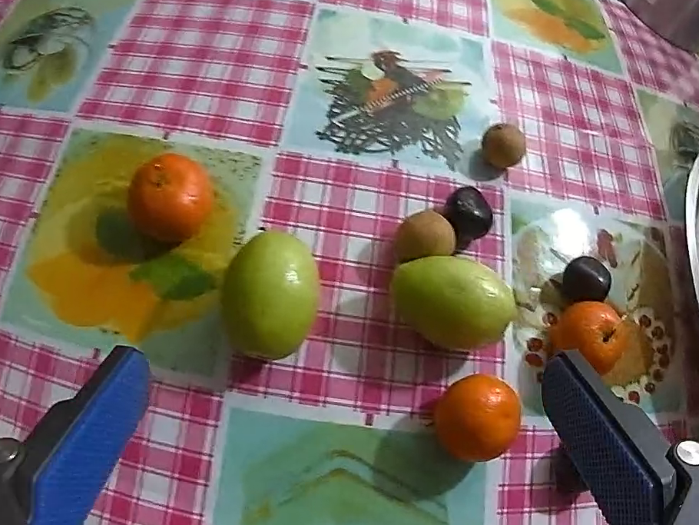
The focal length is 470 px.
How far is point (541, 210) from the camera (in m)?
0.239
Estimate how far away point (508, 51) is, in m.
0.298
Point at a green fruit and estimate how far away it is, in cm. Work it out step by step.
Location: (272, 286)
Edges: (261, 357), (279, 232)
Size in the image = sqrt((279 - 261)^2 + (357 - 232)^2) = 126 px
Physical size ≈ 4.8 cm
Depth = focal length * physical size / size in the image = 470 * 4.8 / 126 = 17.9 cm
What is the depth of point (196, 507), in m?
0.154
